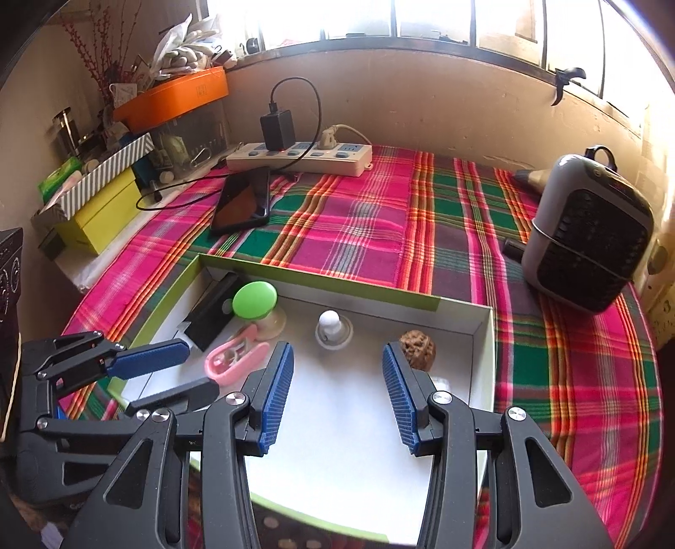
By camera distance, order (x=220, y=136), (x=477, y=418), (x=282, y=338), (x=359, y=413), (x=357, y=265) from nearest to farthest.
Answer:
(x=477, y=418)
(x=359, y=413)
(x=282, y=338)
(x=357, y=265)
(x=220, y=136)

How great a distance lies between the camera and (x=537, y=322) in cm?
17.3

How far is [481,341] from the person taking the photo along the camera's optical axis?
153mm

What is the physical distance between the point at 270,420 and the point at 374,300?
0.397 ft

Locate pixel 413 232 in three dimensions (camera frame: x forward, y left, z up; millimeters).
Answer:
(258, -81, 53)

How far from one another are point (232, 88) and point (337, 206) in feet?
1.462

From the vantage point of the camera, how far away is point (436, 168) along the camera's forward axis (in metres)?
0.364

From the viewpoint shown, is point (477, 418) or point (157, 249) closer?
point (477, 418)

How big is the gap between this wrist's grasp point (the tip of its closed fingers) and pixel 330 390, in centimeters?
4.6

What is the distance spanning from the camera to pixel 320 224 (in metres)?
0.273

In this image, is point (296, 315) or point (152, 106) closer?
point (296, 315)

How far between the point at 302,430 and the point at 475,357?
0.126 meters

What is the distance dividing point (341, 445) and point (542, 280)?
0.685 ft

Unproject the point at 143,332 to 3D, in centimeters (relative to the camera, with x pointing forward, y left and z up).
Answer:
(15.9, 15.0, -3.8)

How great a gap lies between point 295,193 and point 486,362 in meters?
0.292

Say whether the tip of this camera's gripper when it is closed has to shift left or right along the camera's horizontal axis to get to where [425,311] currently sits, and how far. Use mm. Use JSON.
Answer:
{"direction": "right", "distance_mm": 61}

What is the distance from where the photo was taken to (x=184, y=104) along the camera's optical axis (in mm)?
337

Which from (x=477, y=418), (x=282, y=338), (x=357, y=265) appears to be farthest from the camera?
(x=357, y=265)

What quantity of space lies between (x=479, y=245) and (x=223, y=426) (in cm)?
26.5

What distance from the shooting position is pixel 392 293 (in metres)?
0.169

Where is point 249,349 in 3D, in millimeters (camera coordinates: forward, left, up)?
(168, 59, -45)

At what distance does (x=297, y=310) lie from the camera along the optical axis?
20.4 cm

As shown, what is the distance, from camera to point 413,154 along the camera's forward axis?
1.303ft

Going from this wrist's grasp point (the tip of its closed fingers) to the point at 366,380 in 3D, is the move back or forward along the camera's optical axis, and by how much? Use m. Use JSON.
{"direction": "forward", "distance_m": 0.033}

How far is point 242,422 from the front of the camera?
0.069 m

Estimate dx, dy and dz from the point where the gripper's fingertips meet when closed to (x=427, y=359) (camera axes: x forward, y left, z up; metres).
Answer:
(0.018, -0.055, -0.010)

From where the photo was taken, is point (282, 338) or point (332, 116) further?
point (332, 116)
